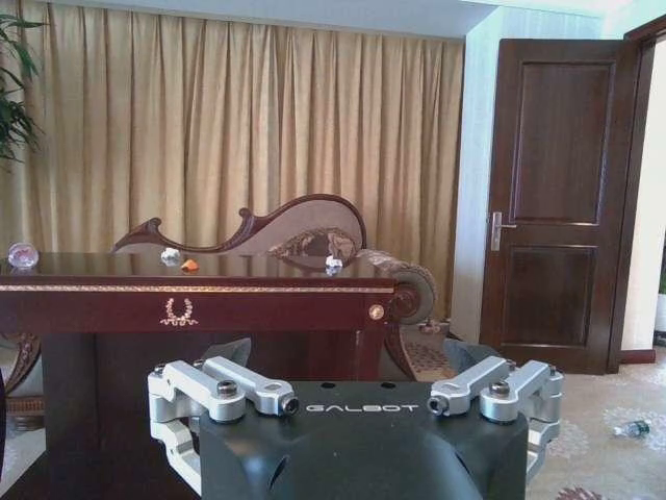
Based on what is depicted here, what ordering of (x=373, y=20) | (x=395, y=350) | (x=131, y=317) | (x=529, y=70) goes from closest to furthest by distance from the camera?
1. (x=131, y=317)
2. (x=395, y=350)
3. (x=529, y=70)
4. (x=373, y=20)

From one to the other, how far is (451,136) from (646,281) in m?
1.742

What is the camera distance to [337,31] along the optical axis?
3.163m

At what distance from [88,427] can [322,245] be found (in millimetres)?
1465

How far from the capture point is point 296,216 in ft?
8.780

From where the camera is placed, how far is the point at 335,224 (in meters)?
2.674

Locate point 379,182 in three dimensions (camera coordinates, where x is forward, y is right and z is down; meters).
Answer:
(3.354, 0.416, -0.568)

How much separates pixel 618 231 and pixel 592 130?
0.633 m

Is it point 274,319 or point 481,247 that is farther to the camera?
point 481,247

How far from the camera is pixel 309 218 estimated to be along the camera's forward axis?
8.741ft

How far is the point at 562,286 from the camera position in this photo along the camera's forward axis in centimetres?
251.1

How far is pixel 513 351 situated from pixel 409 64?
2.323m

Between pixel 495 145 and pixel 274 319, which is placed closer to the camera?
pixel 274 319

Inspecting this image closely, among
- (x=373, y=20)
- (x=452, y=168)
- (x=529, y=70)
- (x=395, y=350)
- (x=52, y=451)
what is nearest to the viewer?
(x=52, y=451)

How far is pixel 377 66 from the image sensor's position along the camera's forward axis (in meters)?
3.231

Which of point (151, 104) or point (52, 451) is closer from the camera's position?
point (52, 451)

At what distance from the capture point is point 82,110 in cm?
291.6

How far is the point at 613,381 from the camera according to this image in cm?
245.3

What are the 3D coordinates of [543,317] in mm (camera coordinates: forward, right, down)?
(2538, 1348, 410)

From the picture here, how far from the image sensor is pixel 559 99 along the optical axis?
7.867ft

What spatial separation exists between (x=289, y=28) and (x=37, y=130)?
1.979m

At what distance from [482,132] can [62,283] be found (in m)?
2.479

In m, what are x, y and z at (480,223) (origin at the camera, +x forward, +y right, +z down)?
(2.648, 0.987, -0.185)
